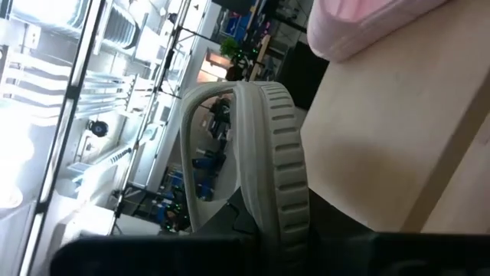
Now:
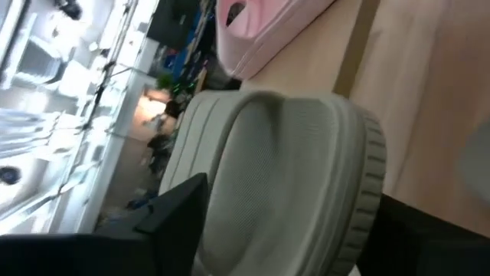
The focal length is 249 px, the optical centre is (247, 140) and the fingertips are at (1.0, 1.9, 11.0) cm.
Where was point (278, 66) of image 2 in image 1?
[381, 53]
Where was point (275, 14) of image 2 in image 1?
[389, 0]
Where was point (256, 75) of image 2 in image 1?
[349, 59]
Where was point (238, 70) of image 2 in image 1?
[329, 53]
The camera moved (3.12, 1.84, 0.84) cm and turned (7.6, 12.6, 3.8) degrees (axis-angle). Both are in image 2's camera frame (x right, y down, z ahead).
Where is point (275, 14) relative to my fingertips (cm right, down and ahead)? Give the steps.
Match in image 1: (389, 0)
Lens distortion: small
Without the rotation = (389, 0) rotated by (-7.6, -12.6, -3.8) degrees = (311, 44)
Shift in x = 311 - 275 = 36 px
Pixels from centre = 311 - 247 = 64 px
Depth = (focal length · move right - pixels from centre · move ahead) / shift = (249 · 3.12 - 64 · 0.84) / 36 = (776.88 - 53.76) / 36 = 723.12 / 36 = 20.1 cm
Right of the camera = (x - centre x) · depth / focal length = (275 - 247) · 20.1 / 249 = 2.3 cm
Down from the camera = (y - centre y) · depth / focal length = (14 - 140) · 20.1 / 249 = -10.2 cm
From the fingertips = (right, down, depth) - fingertips = (2.3, -10.2, 20.1) - (1.0, 1.9, 11.0) = (1.3, -12.1, 9.1) cm
Between the fingers? no
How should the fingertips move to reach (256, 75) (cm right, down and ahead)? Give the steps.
Match in image 1: (349, 59)
Lens distortion: small
Without the rotation = (349, 59) rotated by (-7.6, -12.6, -3.8) degrees = (283, 94)
Shift in x = 283 - 256 = 27 px
Pixels from centre = 283 - 247 = 36 px
Depth = (focal length · move right - pixels from centre · move ahead) / shift = (249 · 3.12 - 36 · 0.84) / 27 = (776.88 - 30.24) / 27 = 746.64 / 27 = 27.7 cm
Right of the camera = (x - centre x) · depth / focal length = (256 - 247) · 27.7 / 249 = 1.0 cm
Down from the camera = (y - centre y) · depth / focal length = (75 - 140) · 27.7 / 249 = -7.2 cm
From the fingertips = (right, down, depth) - fingertips = (1.0, -7.2, 27.7) - (1.0, 1.9, 11.0) = (0.0, -9.1, 16.7) cm
Between the fingers? no
